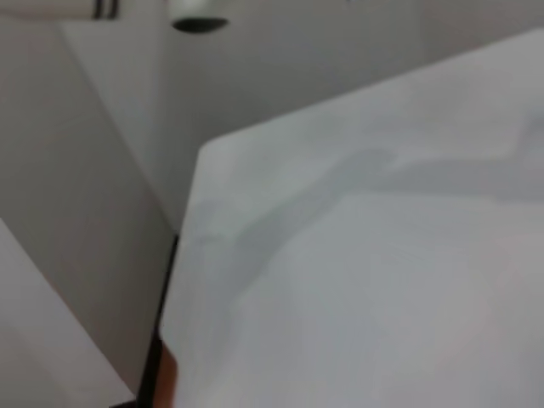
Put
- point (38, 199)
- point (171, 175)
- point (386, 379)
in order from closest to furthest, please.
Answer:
point (386, 379) → point (38, 199) → point (171, 175)

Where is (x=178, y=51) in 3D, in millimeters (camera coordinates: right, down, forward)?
(-286, -441, 1484)

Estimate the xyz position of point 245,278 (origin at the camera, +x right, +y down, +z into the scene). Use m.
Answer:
(-0.028, 0.062, 0.436)

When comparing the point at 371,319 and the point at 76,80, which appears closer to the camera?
the point at 371,319

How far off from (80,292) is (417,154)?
99.2 cm

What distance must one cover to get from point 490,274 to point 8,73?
1.214 m

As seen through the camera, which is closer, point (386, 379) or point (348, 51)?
point (386, 379)

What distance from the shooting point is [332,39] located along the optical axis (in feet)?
4.498

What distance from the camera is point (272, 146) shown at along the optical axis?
2.102 feet

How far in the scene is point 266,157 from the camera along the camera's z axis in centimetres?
62.0

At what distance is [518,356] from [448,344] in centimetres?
3.9

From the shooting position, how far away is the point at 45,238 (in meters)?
1.172

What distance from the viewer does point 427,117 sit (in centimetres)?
56.0

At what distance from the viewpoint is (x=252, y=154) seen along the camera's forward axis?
0.644m

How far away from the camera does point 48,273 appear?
3.770 ft

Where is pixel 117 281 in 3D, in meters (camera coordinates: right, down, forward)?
(-0.438, 0.210, 1.418)

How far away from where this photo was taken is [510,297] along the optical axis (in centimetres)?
32.3

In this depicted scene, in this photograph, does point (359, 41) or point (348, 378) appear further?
point (359, 41)

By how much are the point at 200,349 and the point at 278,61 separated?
3.776 ft

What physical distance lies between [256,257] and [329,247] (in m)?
0.068

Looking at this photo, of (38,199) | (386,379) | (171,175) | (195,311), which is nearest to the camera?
(386,379)

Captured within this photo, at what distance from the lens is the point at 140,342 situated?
144.3 centimetres

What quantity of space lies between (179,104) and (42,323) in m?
0.733
